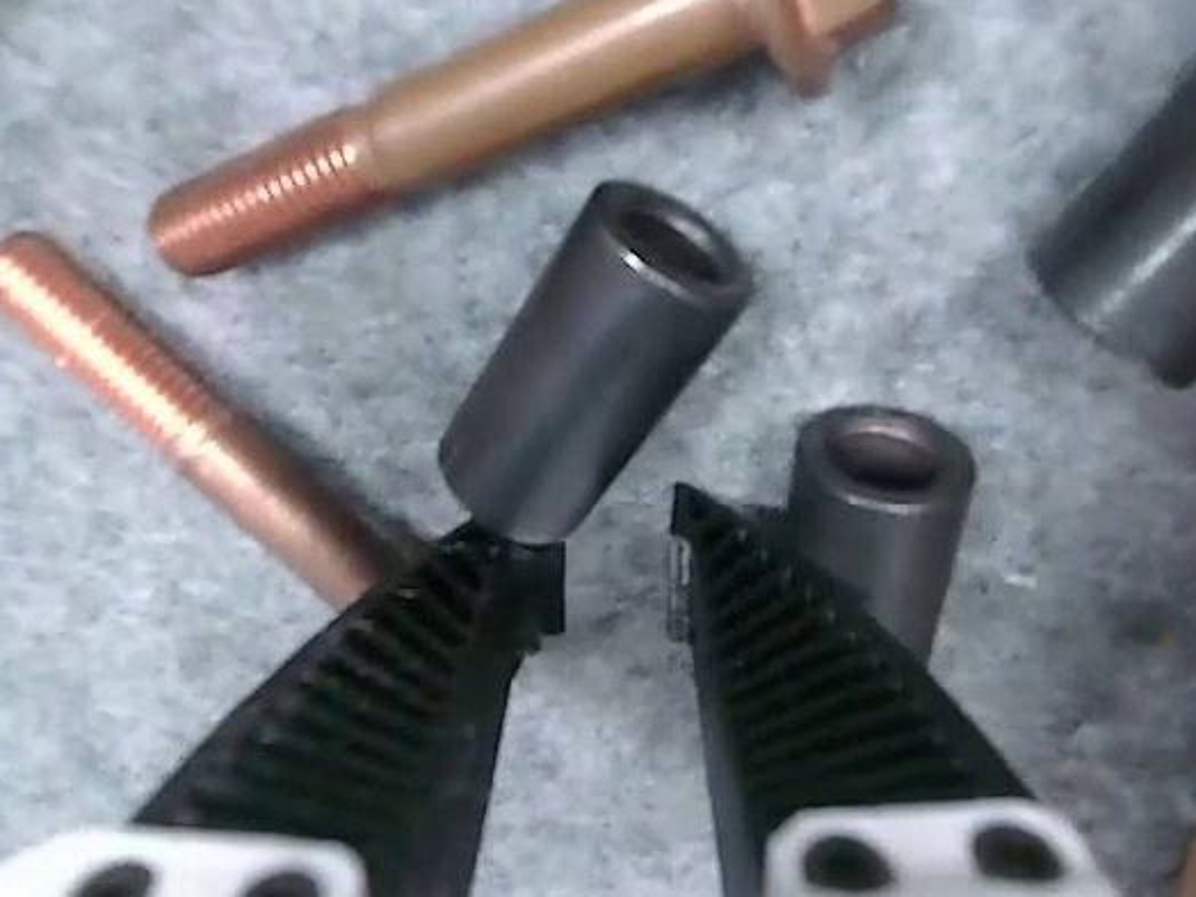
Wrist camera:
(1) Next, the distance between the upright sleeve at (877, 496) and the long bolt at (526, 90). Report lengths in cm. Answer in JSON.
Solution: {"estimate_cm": 4.9}
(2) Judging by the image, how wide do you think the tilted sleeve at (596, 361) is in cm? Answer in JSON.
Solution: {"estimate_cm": 1.7}
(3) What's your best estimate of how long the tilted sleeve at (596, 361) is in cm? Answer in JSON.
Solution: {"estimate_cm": 3.8}
